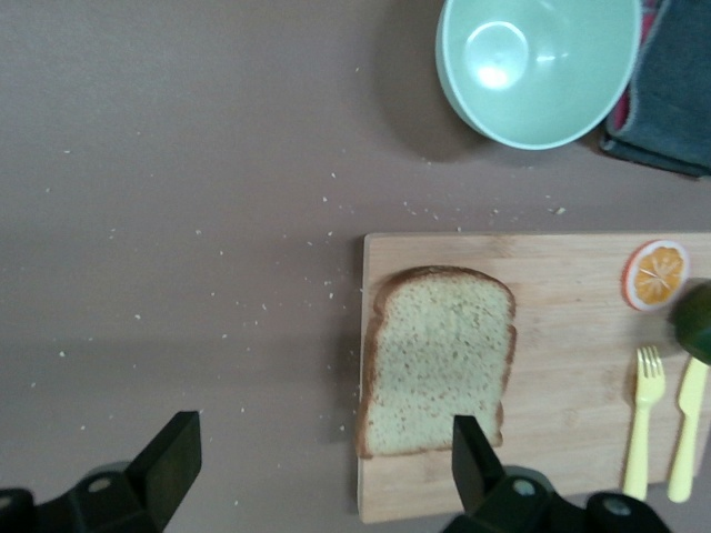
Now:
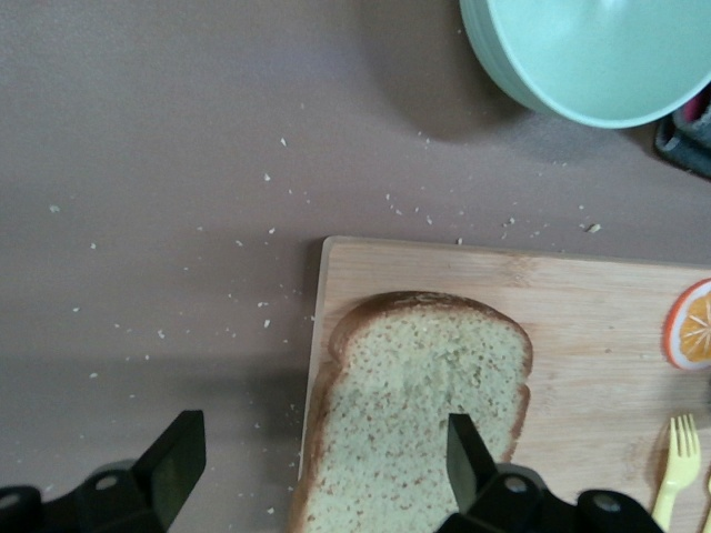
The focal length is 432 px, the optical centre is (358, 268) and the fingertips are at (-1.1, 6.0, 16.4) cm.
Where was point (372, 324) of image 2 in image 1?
[401, 289]
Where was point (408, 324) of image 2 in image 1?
[424, 287]
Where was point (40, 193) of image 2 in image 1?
[189, 223]
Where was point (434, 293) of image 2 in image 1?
[442, 266]
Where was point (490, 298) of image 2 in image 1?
[482, 266]
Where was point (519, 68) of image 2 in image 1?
[471, 115]
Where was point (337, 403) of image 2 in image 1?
[382, 342]
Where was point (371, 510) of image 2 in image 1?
[411, 417]
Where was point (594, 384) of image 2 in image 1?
[571, 326]
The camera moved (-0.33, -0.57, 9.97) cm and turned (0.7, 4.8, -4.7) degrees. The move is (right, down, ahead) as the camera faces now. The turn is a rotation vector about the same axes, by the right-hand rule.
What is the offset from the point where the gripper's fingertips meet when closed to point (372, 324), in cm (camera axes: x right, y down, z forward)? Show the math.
Match in image 1: (401, 289)
Lens distortion: small
Corrected for the turn = (401, 289) rotated by (-0.7, -4.8, 4.7) degrees = (363, 296)
Disparity in y = 296 - 324 = -28 px
Pixels from centre = 296 - 268 = 28 px
Depth = (focal length * move down - pixels from centre * move ahead) / disparity = (432 * (-0.57) - 28 * 9.97) / (-28) = (-246.24 - 279.16) / (-28) = -525.4 / (-28) = 18.8 cm
Right of the camera = (x - centre x) * depth / focal length = (372 - 358) * 18.8 / 432 = 0.6 cm
Down from the camera = (y - centre y) * depth / focal length = (324 - 268) * 18.8 / 432 = 2.4 cm
Offset = (right, down, depth) - fingertips = (0.6, 2.4, 18.8) - (-1.1, 6.0, 16.4) = (1.7, -3.6, 2.4) cm
Between the fingers? no
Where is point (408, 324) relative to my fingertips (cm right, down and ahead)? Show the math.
Match in image 1: (424, 287)
Lens distortion: small
Corrected for the turn = (424, 287) rotated by (-0.7, -4.8, 4.7) degrees = (385, 296)
Disparity in y = 296 - 324 = -28 px
Pixels from centre = 296 - 268 = 28 px
Depth = (focal length * move down - pixels from centre * move ahead) / disparity = (432 * (-0.57) - 28 * 9.97) / (-28) = (-246.24 - 279.16) / (-28) = -525.4 / (-28) = 18.8 cm
Right of the camera = (x - centre x) * depth / focal length = (408 - 358) * 18.8 / 432 = 2.2 cm
Down from the camera = (y - centre y) * depth / focal length = (324 - 268) * 18.8 / 432 = 2.4 cm
Offset = (right, down, depth) - fingertips = (2.2, 2.4, 18.8) - (-1.1, 6.0, 16.4) = (3.3, -3.6, 2.4) cm
Between the fingers? no
